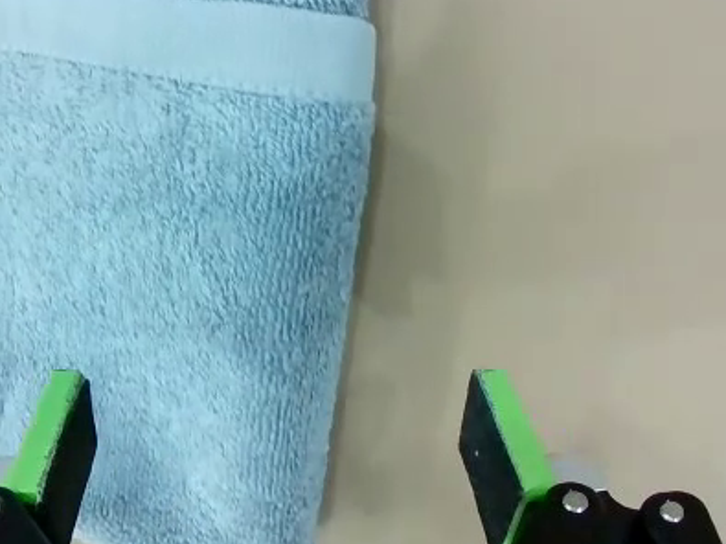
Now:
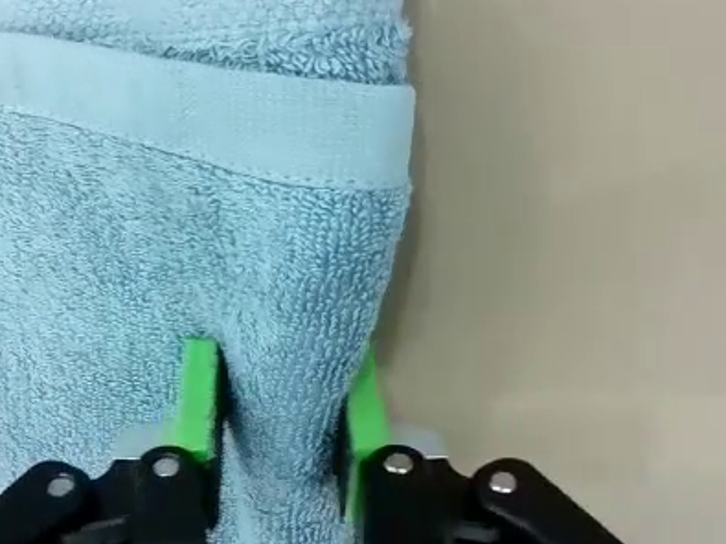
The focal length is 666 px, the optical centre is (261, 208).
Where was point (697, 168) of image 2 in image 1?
[634, 109]
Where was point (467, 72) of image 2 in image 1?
[429, 24]
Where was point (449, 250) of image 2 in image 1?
[414, 180]
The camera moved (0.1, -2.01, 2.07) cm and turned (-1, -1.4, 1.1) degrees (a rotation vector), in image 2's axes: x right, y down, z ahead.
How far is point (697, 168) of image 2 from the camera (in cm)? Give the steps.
Same point in image 1: (634, 109)
Lens distortion: too large to triangulate
Depth ≈ 12.3 cm
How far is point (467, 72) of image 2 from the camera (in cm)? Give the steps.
Same point in image 1: (429, 24)
Lens distortion: too large to triangulate
Depth ≈ 13.2 cm
